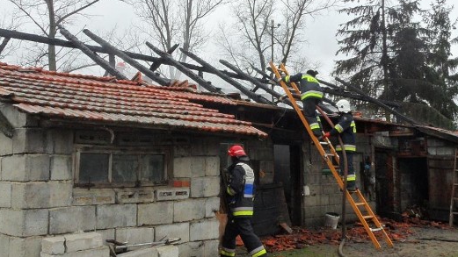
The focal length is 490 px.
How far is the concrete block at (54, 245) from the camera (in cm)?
521.9
